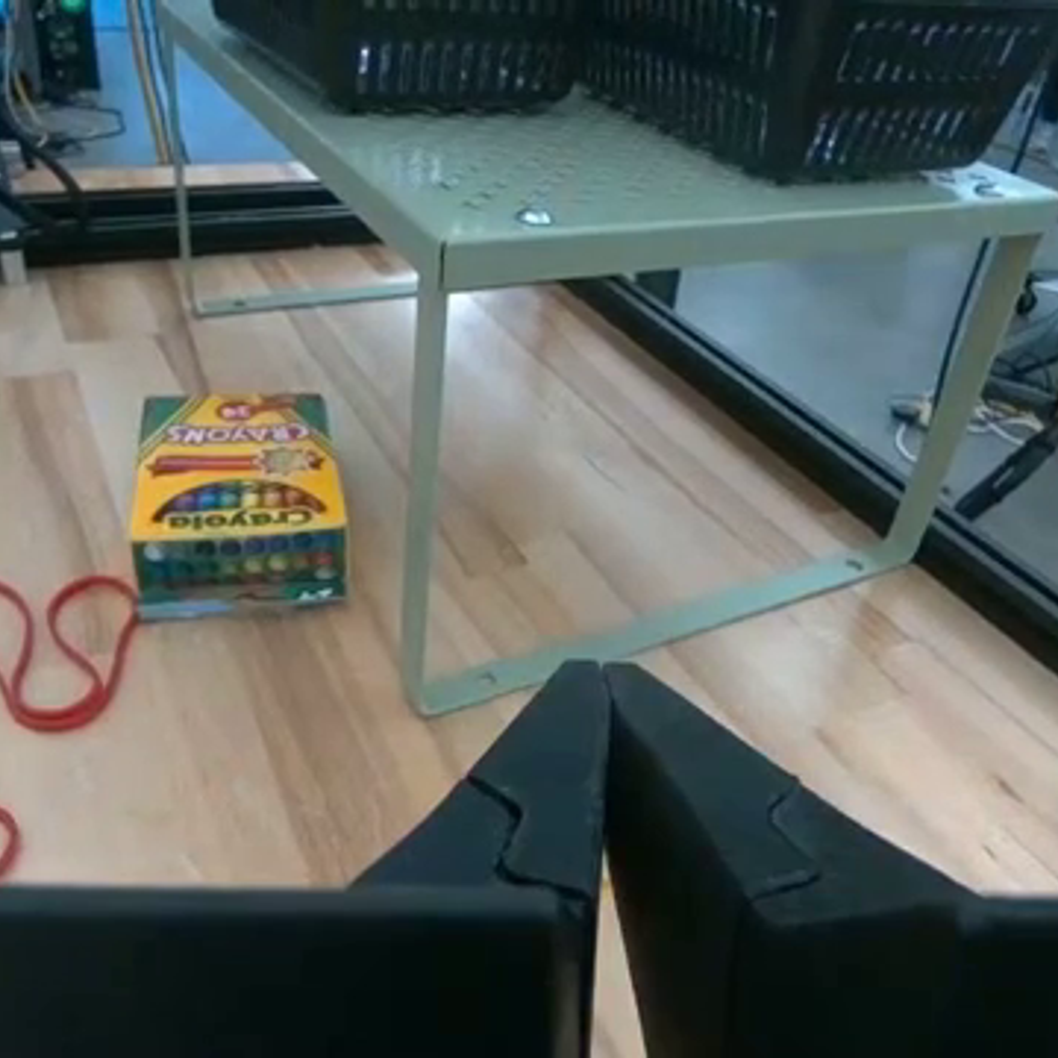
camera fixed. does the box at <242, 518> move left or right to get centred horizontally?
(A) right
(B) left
(A) right
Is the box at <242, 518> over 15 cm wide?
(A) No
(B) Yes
(A) No
